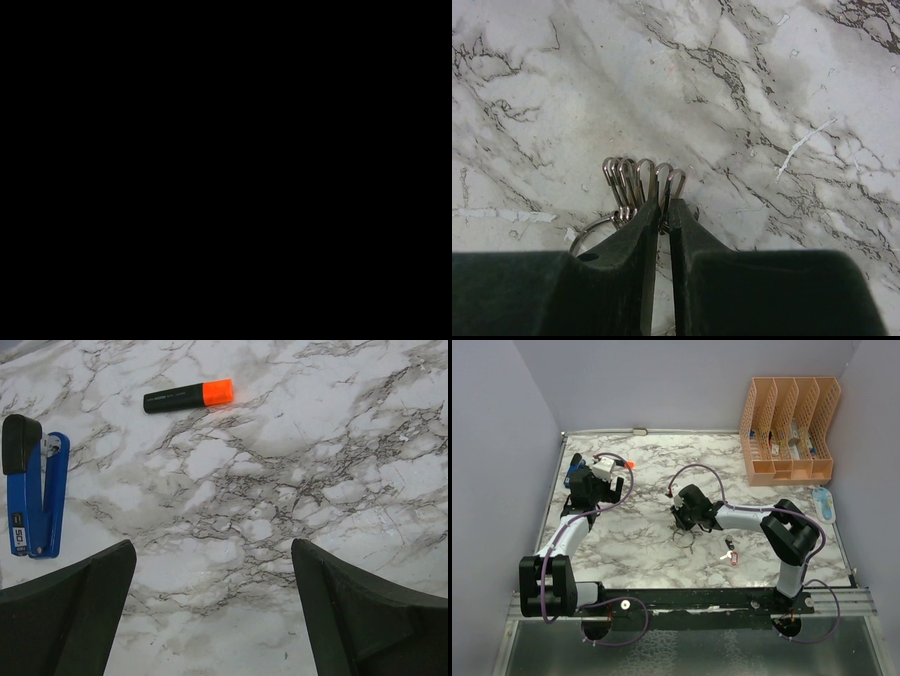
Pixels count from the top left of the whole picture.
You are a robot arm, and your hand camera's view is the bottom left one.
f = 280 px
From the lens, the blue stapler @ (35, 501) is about 28.3 cm away.
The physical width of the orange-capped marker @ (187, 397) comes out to 2.4 cm.
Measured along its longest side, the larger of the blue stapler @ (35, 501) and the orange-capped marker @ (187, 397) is the blue stapler.
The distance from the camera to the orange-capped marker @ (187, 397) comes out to 30.8 cm.
